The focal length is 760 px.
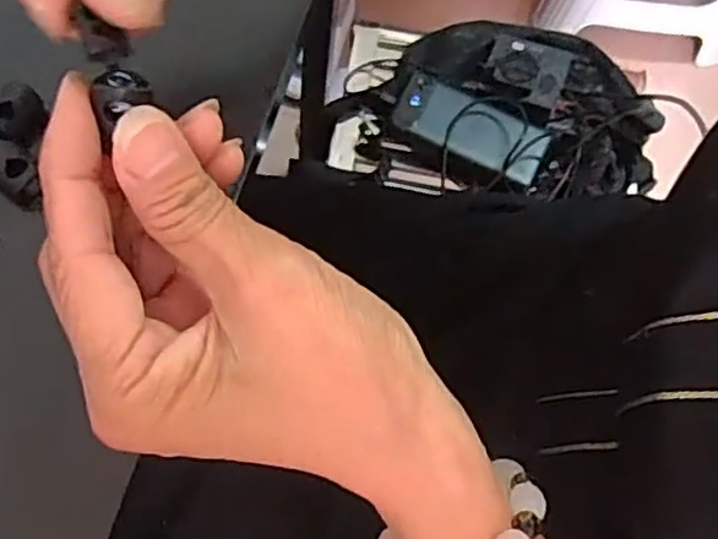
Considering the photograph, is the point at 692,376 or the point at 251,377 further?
the point at 692,376

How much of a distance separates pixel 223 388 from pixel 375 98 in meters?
0.60

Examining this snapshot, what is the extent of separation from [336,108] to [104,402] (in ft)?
2.04

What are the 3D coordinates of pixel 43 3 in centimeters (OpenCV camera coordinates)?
(-7.3, -6.2, 17.5)

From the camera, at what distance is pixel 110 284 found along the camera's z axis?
0.595ft

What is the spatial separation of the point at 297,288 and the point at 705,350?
12.9cm

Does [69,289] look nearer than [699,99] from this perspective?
Yes

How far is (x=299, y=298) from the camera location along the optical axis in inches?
7.07

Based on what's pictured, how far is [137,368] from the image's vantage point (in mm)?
179

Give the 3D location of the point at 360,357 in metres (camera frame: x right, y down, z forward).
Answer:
(0.000, 0.021, 0.185)

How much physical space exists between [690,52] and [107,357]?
3.842ft

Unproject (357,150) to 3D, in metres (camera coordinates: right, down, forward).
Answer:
(-0.002, -0.120, 0.772)

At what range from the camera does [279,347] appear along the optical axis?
180 mm

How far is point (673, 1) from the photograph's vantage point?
42.76 inches

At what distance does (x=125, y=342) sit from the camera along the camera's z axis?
180 millimetres

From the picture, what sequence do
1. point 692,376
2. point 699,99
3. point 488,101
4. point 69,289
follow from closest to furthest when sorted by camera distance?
point 69,289 → point 692,376 → point 488,101 → point 699,99

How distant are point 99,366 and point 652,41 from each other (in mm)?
1138

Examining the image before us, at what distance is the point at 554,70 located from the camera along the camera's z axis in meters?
0.75

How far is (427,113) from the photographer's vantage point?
0.75 m

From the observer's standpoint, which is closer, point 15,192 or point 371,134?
point 15,192

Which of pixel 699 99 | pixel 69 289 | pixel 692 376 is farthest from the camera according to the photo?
pixel 699 99

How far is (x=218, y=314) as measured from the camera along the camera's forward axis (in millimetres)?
190

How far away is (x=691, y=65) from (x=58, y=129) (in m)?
1.18
